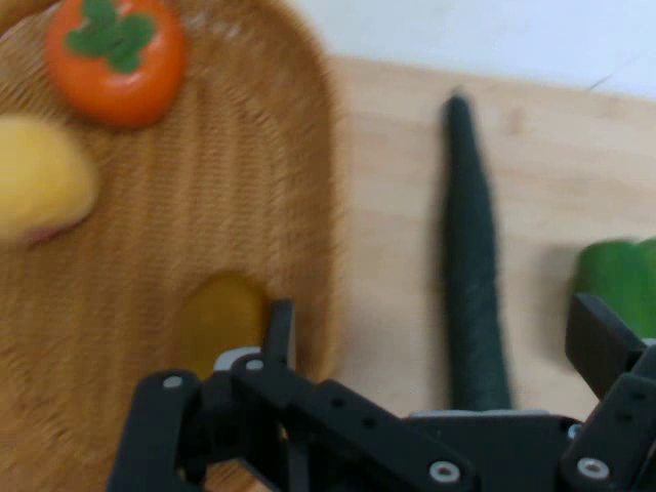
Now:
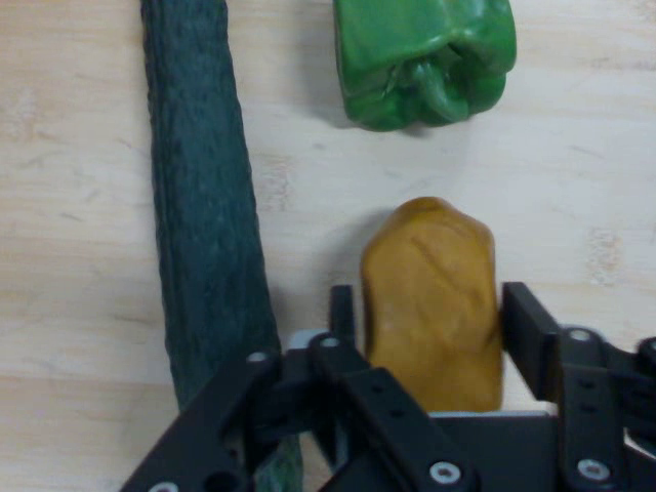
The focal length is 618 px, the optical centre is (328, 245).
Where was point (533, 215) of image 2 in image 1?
out of view
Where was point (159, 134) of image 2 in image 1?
[450, 379]
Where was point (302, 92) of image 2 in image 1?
[539, 346]
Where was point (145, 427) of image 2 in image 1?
out of view
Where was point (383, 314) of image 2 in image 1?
out of view
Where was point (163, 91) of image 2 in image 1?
[457, 350]
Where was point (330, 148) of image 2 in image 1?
[558, 392]
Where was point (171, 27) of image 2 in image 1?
[464, 304]
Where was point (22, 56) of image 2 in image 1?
[344, 293]
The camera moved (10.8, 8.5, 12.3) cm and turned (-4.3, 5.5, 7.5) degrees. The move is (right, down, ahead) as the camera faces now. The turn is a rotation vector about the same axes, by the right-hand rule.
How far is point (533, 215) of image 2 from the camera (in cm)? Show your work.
Same point in image 1: out of view, so can't triangulate
Estimated depth ~ 26.0 cm
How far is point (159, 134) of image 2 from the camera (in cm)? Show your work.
Same point in image 1: (450, 379)
Lens distortion: small
Corrected for the turn = (450, 379) rotated by (4.3, -5.5, -7.5) degrees = (401, 317)
Disparity in x = 401 - 159 = 242 px
Pixels from centre = 401 - 328 = 73 px
Depth = (focal length * move right - pixels from centre * move ahead) / disparity = (618 * 10.8 - 73 * 12.3) / 242 = (6674.4 - 897.9) / 242 = 5776.5 / 242 = 23.9 cm
